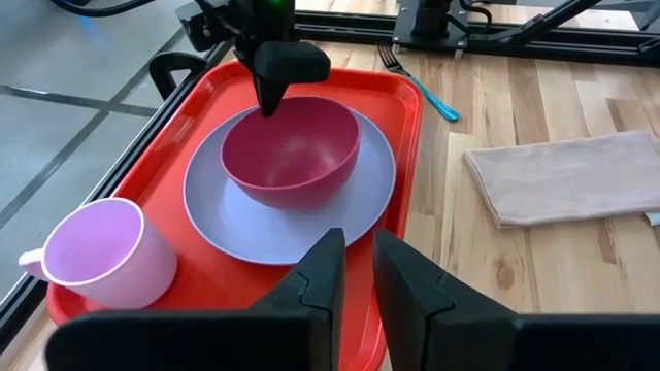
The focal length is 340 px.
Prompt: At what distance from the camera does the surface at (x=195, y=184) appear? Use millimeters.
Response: Close to 401 millimeters.

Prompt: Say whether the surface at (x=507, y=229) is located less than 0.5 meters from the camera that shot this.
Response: yep

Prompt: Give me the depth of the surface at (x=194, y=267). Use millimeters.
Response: Roughly 367 millimeters.

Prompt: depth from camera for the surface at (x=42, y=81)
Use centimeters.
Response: About 219.2 centimeters from the camera.

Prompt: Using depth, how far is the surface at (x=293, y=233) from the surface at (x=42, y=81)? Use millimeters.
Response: 2715 millimeters or so.

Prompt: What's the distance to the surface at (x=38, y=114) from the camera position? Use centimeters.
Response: Approximately 198.6 centimeters.

